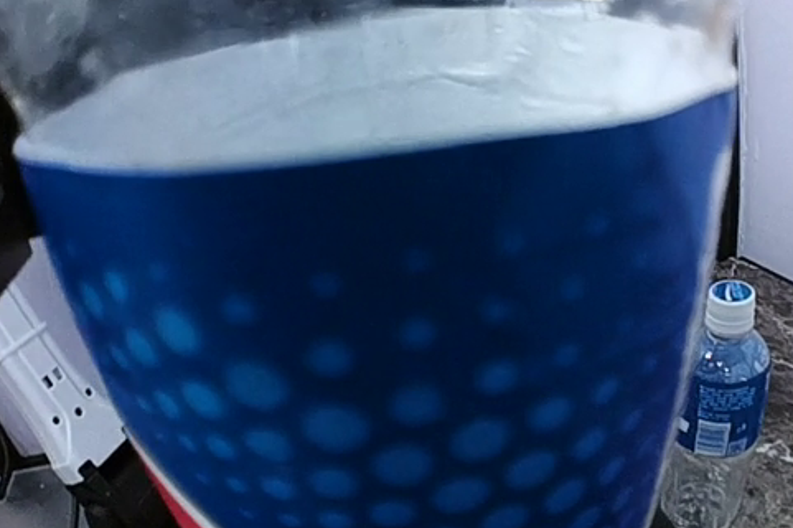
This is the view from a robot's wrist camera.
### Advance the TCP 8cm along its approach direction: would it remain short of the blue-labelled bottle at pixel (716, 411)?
Yes

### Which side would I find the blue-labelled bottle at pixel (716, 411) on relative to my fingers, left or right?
Right

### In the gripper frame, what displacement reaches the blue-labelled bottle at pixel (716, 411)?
Right 15.8cm, down 16.7cm, forward 15.8cm

